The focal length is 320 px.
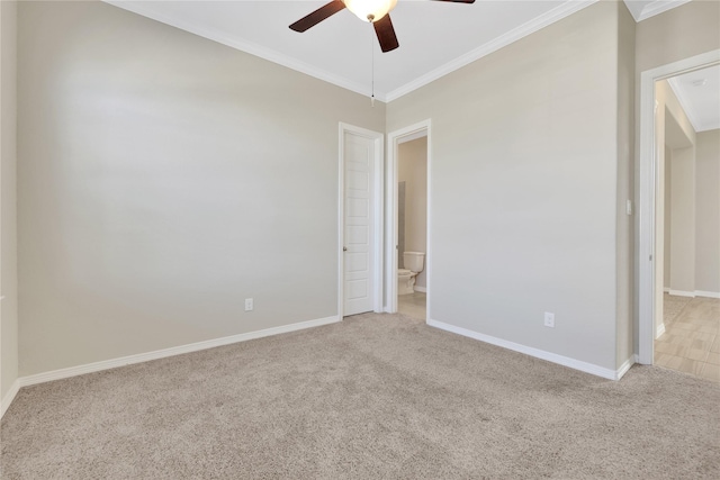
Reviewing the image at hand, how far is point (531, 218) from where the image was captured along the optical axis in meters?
2.77

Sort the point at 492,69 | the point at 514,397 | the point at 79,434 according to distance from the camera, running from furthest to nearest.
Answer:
the point at 492,69 → the point at 514,397 → the point at 79,434

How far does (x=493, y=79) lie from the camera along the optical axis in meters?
3.05

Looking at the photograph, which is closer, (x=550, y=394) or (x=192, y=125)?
(x=550, y=394)

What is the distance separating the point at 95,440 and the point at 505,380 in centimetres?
249

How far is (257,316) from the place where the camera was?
319 centimetres

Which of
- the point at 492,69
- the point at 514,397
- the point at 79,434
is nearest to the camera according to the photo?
the point at 79,434

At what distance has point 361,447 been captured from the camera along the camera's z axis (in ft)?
5.14

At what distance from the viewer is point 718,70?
3307 millimetres

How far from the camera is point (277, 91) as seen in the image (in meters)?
3.29

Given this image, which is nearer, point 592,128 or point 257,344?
point 592,128

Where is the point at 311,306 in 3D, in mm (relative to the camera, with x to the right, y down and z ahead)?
(-550, 746, 3562)

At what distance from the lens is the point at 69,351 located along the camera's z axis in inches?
91.2

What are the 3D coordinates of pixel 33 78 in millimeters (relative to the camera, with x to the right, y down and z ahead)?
(-2247, -1114, 2180)

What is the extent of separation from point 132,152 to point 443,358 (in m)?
3.05

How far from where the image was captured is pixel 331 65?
11.3 feet

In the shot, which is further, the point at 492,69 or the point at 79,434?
the point at 492,69

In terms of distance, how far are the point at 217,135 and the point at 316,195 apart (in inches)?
45.0

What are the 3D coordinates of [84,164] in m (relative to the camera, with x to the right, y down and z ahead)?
(-2.03, -0.56, 2.34)

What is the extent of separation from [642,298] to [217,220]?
11.9 feet

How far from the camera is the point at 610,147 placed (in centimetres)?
232

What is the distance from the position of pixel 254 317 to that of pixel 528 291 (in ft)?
8.48

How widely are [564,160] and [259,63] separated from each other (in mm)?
2948
